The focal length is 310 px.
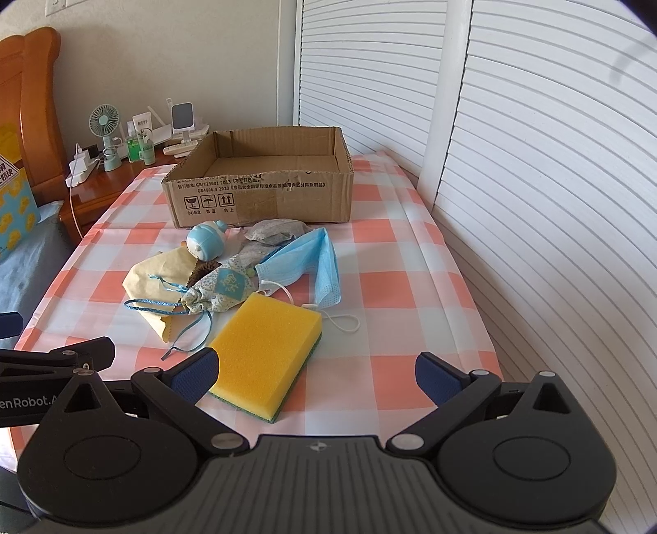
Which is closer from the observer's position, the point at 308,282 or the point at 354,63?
the point at 308,282

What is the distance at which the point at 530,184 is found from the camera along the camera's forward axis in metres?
0.313

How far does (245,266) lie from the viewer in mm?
322

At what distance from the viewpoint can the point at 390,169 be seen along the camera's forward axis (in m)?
0.560

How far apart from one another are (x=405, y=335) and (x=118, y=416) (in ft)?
0.831

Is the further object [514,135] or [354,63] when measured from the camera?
[354,63]

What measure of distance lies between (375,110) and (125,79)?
826 millimetres

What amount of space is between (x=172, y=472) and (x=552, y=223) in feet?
1.381

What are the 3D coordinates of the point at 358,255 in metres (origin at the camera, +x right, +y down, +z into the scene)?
(0.045, -0.030, 0.362)

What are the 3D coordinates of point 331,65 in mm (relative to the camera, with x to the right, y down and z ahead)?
(33, -609, 715)

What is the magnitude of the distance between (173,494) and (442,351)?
26.4 centimetres

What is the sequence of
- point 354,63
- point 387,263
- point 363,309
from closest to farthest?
point 363,309
point 387,263
point 354,63

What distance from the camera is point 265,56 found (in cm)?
86.7

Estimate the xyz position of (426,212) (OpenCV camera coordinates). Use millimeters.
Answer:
(165, -105, 446)

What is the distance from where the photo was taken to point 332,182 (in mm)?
362

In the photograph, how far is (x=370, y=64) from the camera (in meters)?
0.567

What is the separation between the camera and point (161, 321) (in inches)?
10.38

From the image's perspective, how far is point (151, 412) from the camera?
7.4 cm

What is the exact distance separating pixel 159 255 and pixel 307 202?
0.192 metres

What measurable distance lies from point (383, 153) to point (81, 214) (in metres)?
0.744

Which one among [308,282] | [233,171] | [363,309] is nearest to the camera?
[363,309]

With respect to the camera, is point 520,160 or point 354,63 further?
point 354,63

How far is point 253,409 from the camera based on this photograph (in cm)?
20.1
